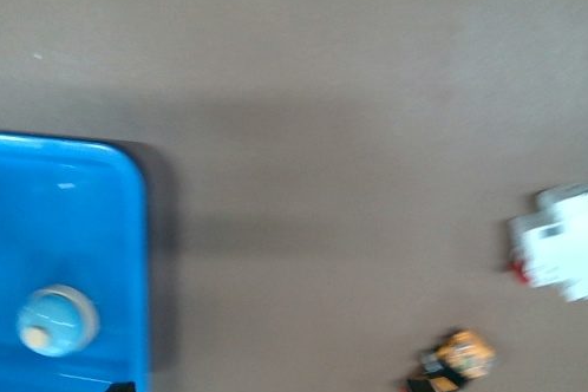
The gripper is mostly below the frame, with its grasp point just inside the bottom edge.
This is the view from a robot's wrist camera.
Q: What is the fingertip distance to the white moulded circuit breaker?
A: 0.261 m
